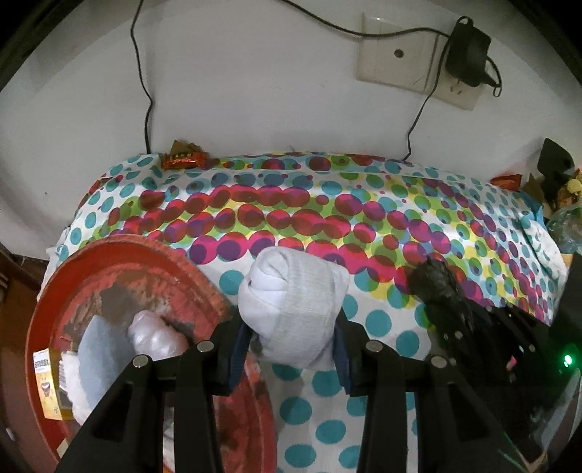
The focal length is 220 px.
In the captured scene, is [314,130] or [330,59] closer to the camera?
[330,59]

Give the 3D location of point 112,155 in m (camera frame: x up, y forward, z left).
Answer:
(0.155, 0.269, 0.301)

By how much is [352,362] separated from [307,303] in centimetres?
2.9

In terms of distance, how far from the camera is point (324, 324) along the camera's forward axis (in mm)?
87

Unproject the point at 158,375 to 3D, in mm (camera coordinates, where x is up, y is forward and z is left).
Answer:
(-46, 60, 47)

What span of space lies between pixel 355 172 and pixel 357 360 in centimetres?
24.7

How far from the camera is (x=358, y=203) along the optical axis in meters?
0.24

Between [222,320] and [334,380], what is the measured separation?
98 mm

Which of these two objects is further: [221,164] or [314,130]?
[221,164]

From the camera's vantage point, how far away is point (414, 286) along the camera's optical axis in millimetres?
180

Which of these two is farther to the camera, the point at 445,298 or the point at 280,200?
the point at 280,200

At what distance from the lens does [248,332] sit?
96 mm

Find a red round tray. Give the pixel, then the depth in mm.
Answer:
[120,251], 187 mm

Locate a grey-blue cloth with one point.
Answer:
(98,349)

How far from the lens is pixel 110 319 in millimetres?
170

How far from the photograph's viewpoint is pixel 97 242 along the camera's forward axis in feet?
0.58

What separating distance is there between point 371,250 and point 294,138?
0.17m

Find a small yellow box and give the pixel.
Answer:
[49,382]

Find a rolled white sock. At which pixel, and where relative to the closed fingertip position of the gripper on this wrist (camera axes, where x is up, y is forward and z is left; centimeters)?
(291, 295), offset (1.6, -4.6, -0.1)

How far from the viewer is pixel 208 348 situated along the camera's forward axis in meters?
0.07

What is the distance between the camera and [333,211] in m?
0.24
